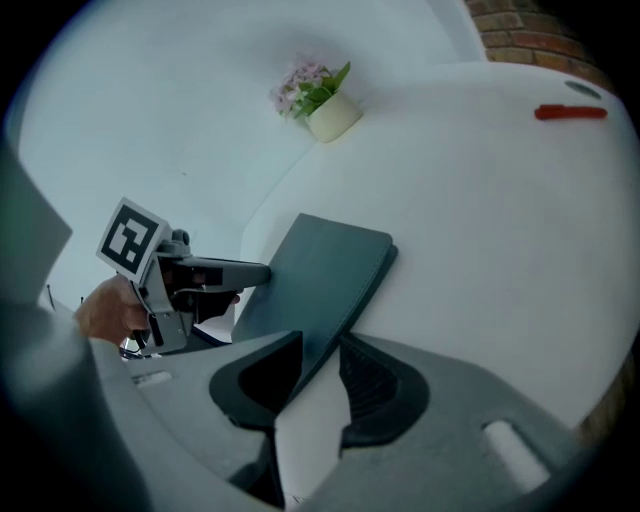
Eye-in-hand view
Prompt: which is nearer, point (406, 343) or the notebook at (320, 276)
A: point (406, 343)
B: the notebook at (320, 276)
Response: A: point (406, 343)

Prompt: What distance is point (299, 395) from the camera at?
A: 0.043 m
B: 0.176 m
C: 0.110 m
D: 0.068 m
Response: C: 0.110 m

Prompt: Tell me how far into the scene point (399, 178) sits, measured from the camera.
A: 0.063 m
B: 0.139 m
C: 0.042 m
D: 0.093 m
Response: B: 0.139 m

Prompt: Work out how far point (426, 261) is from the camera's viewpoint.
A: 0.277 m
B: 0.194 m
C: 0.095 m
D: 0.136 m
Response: C: 0.095 m

